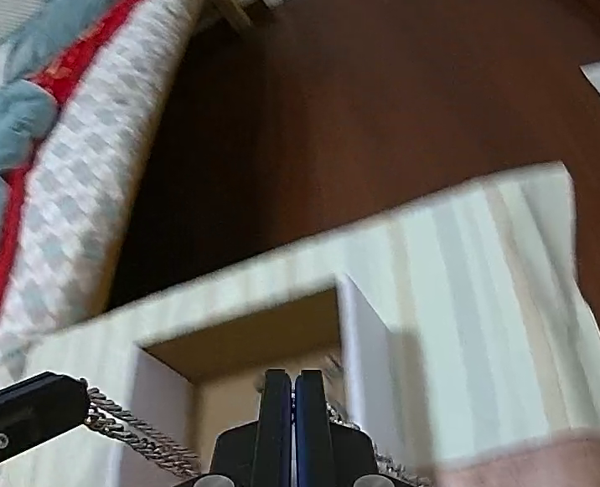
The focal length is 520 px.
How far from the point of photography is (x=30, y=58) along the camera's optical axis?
71.14 inches

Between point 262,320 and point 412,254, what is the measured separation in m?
0.128

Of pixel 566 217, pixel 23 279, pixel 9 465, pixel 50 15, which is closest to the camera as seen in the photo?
pixel 566 217

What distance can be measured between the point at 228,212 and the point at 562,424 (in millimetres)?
1157

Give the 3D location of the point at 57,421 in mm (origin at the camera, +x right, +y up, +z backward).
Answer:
(-83, -60, -155)

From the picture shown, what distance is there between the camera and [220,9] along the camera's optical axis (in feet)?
6.876

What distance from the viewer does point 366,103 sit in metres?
1.360

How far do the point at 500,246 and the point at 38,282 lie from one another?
59.4 centimetres

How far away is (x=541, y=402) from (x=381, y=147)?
99.1cm

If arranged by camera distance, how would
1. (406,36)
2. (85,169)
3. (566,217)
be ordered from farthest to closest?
(406,36)
(85,169)
(566,217)

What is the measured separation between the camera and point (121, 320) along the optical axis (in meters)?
0.527

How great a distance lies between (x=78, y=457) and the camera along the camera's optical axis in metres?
0.424

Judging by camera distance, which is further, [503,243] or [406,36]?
[406,36]

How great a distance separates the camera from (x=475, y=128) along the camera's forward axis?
109.8 centimetres

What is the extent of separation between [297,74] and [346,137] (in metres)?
0.472

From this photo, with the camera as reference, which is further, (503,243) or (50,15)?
(50,15)

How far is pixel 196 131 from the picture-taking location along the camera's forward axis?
5.704ft

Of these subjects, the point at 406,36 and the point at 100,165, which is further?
the point at 406,36

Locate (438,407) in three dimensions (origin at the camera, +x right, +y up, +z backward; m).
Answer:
(0.088, -0.103, -0.307)

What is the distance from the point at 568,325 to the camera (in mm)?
314

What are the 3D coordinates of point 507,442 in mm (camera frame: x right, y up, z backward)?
(122, -116, -270)

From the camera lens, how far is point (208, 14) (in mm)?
2190

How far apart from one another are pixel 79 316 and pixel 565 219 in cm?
59.8
